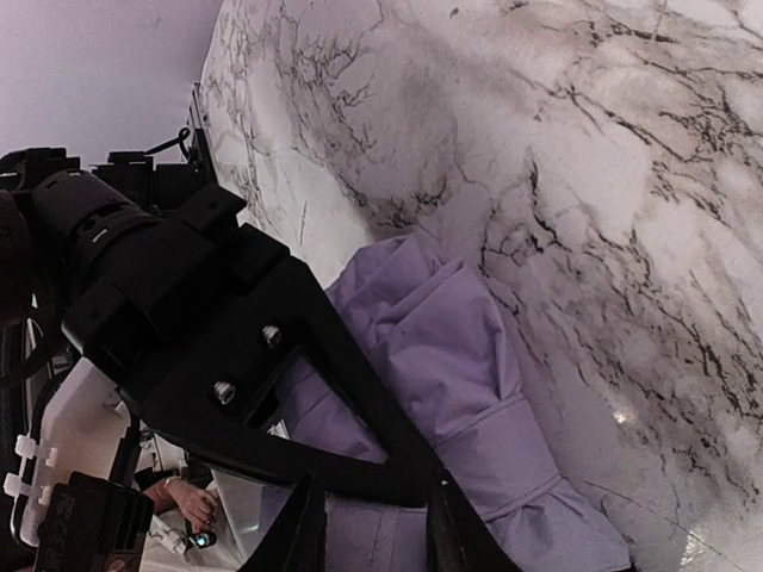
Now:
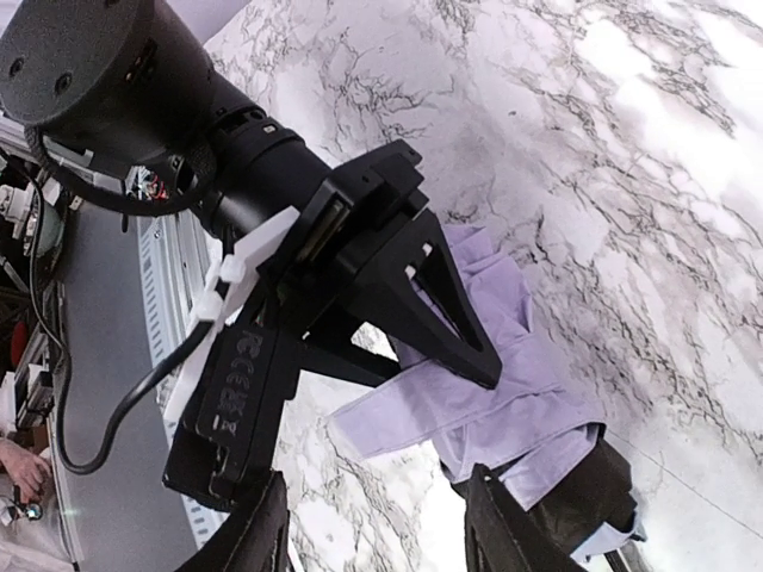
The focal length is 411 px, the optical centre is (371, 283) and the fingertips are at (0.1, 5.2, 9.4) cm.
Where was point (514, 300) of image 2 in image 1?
[477, 345]
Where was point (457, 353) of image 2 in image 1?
[324, 482]
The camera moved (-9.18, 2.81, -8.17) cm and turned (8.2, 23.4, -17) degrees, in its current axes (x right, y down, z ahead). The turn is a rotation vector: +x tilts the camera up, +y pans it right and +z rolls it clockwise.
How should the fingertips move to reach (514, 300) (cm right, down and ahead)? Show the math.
Match in image 1: (477, 345)
Lens distortion: small
Without the rotation = (477, 345) rotated by (-8.2, -23.4, 17) degrees = (277, 410)
Parallax in x = 277 − 514 = -237 px
Pixels from centre = 277 − 371 = -94 px
Depth = (focal length × move right − pixels from centre × move ahead) ÷ parallax = (411 × (-9.18) − (-94) × (-8.17)) ÷ (-237) = (-3772.98 − 767.98) ÷ (-237) = -4540.96 ÷ (-237) = 19.2 cm
Right of the camera ≈ 6.9 cm
Down from the camera ≈ 0.9 cm
Offset = (right, down, depth) − fingertips = (6.9, 0.9, 19.2) − (0.1, 5.2, 9.4) = (6.8, -4.3, 9.8) cm
Between the fingers? no
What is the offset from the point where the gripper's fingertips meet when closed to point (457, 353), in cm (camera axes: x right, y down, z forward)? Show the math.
Match in image 1: (324, 482)
Lens distortion: large, but it mostly cancels out here
Without the rotation = (324, 482) rotated by (-8.2, -23.4, 17) degrees = (33, 550)
Parallax in x = 33 − 457 = -424 px
Pixels from centre = 33 − 371 = -338 px
Depth = (focal length × move right − pixels from centre × move ahead) ÷ parallax = (411 × (-9.18) − (-338) × (-8.17)) ÷ (-424) = (-3772.98 − 2761.46) ÷ (-424) = -6534.44 ÷ (-424) = 15.4 cm
Right of the camera = (x − centre x) × depth ÷ focal length = (457 − 371) × 15.4 ÷ 411 = 3.2 cm
Down from the camera = (y − centre y) × depth ÷ focal length = (353 − 283) × 15.4 ÷ 411 = 2.6 cm
Offset = (right, down, depth) − fingertips = (3.2, 2.6, 15.4) − (0.1, 5.2, 9.4) = (3.1, -2.6, 6.0) cm
Between the fingers? no
